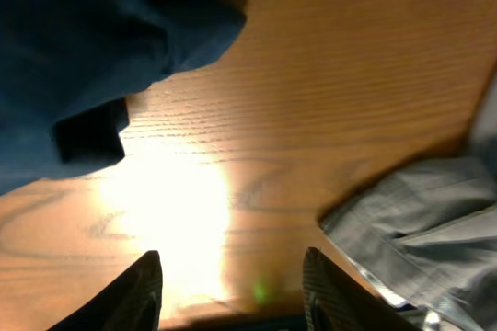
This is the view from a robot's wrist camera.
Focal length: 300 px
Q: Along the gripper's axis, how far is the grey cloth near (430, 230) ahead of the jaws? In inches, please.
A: 6.5 inches along the approach axis.
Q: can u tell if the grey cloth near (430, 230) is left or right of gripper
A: Hmm, right.
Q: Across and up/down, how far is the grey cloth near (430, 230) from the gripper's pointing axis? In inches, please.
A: It's 7.6 inches to the right and 4.2 inches down in the gripper's frame.
